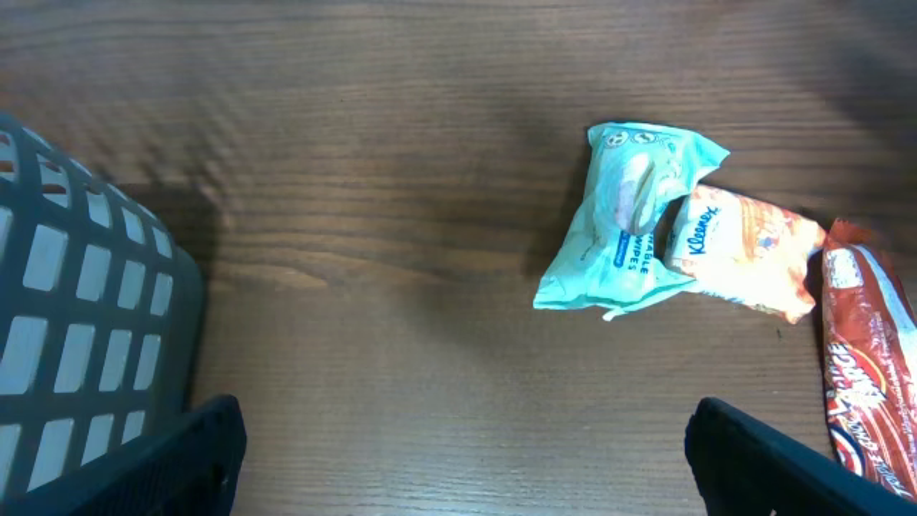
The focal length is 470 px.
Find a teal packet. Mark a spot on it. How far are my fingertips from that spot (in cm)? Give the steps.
Where the fingertips would meet: pixel (457, 424), depth ≈ 9.5 cm
Teal packet: pixel (606, 273), depth ≈ 22.7 cm
Ahead = object depth - fingertip depth = 22.7 - 9.5 = 13.2 cm
Right of the fingertips ≈ 7.1 cm
Down from the fingertips ≈ -2.7 cm
Distance = √(ahead² + right² + down²) = √(13.2² + 7.1² + (-2.7)²) = 15.2 cm
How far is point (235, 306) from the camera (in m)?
0.283
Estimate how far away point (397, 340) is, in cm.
26.9
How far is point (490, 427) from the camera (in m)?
0.253
